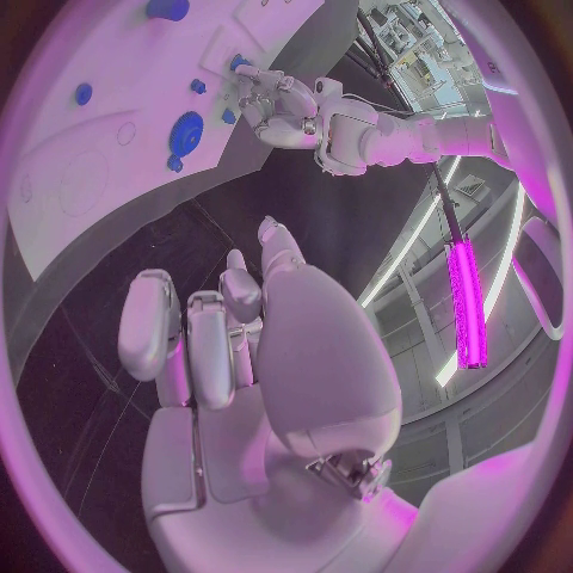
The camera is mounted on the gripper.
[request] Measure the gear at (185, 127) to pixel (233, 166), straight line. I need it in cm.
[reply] 30.7 centimeters
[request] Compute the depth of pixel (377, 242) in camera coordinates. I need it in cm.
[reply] 119.1 centimeters
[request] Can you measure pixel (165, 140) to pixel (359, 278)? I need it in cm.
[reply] 145.0 centimeters
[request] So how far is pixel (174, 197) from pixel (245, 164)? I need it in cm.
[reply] 32.8 centimeters
